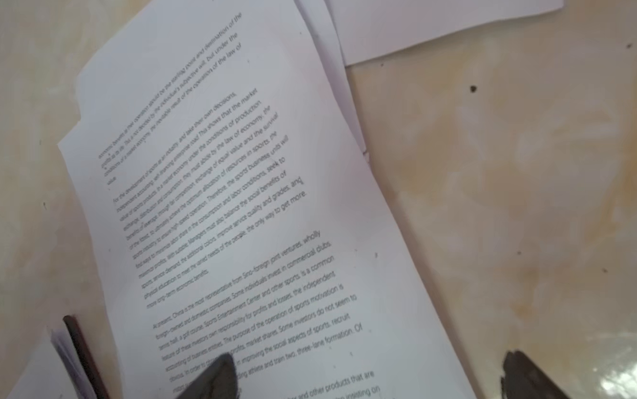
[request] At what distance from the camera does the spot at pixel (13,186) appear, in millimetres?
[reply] 322
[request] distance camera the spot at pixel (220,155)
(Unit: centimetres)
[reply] 18.9
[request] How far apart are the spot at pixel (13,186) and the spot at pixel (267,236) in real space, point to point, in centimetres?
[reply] 27.9
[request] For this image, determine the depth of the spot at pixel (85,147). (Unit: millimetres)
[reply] 261
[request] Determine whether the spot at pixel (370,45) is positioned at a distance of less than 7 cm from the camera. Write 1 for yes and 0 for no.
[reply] 0
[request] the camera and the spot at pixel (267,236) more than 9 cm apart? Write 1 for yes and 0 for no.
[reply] 1
